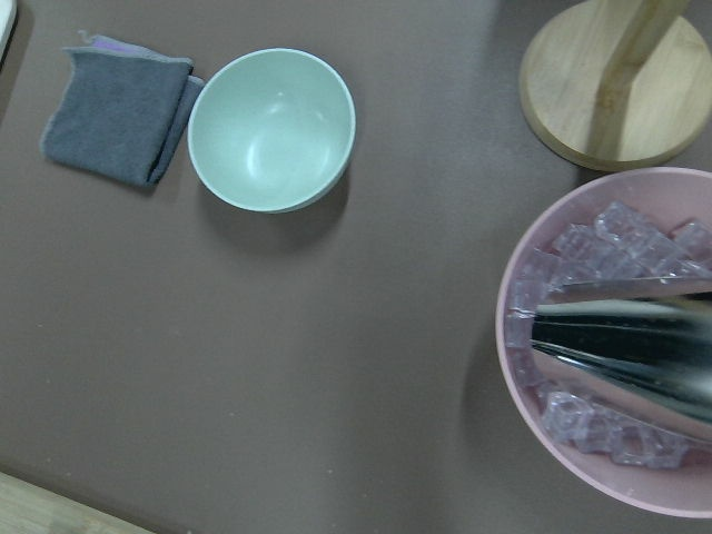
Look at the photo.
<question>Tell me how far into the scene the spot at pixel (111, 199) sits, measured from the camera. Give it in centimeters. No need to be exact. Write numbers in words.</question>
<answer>forty-eight centimetres</answer>
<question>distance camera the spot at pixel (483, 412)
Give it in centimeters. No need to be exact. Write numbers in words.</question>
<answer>thirty-nine centimetres</answer>
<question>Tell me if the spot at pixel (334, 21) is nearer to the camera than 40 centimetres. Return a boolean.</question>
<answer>false</answer>
